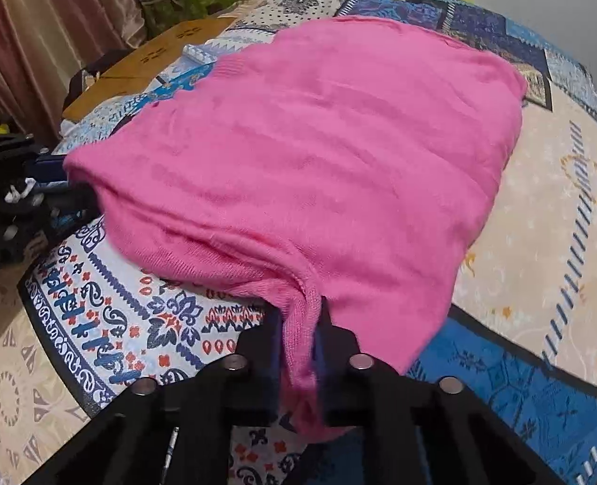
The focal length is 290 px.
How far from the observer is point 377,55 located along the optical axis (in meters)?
0.19

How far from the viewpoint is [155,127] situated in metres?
0.17

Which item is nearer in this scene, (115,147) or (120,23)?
(115,147)

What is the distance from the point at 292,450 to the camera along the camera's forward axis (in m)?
0.09

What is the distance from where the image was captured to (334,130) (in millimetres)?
156

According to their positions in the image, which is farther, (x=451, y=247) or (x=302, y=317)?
(x=451, y=247)

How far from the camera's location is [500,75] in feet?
0.59

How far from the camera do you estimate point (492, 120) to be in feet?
0.50

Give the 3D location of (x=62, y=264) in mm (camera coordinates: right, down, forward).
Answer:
(-122, 12, 114)

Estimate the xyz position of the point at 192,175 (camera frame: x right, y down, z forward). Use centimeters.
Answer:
(-5.3, -3.3, 13.6)

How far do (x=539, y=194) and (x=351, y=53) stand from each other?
0.18m

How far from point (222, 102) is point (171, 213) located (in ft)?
0.34

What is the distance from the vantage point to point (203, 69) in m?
0.27

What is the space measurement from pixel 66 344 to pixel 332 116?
18.7 centimetres

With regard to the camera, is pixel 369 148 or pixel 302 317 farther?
pixel 369 148

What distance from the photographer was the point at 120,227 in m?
0.12

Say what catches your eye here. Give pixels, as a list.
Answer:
- bedspread (560,206)
